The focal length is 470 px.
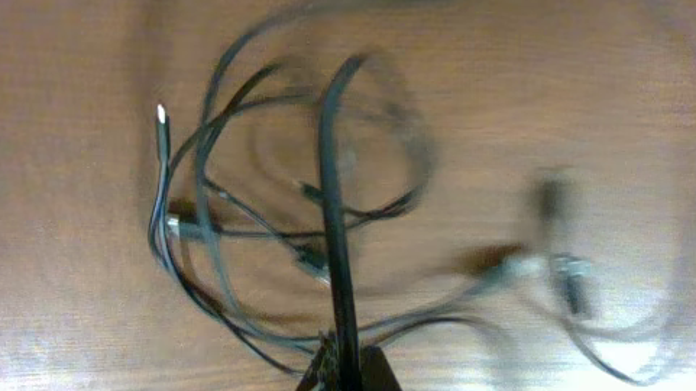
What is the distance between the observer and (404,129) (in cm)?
25.1

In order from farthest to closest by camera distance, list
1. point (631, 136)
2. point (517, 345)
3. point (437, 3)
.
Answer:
point (517, 345) → point (631, 136) → point (437, 3)

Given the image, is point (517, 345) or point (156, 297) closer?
point (156, 297)

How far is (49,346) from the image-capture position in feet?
0.86

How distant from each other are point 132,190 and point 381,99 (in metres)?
0.14

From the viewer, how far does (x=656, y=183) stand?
266 millimetres

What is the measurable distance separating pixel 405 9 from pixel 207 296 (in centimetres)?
18.6

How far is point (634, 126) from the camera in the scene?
25.8cm

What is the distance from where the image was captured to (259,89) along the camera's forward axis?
242 millimetres

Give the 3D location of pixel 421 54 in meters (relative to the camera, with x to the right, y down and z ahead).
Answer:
(0.038, -0.073, 0.244)

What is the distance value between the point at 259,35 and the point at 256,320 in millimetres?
154

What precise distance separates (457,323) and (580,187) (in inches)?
4.16

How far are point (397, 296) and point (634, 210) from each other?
147 mm

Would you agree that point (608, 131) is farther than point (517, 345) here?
No

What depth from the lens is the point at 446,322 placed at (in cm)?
27.4

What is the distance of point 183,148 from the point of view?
0.804 feet

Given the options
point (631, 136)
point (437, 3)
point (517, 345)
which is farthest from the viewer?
point (517, 345)

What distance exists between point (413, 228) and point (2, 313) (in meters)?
0.23

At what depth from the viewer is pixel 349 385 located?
0.07m

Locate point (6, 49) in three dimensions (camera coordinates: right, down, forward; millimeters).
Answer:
(-165, -70, 231)

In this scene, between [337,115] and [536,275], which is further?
[536,275]

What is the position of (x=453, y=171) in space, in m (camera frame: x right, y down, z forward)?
(0.058, -0.013, 0.257)

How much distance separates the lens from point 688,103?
0.26 metres
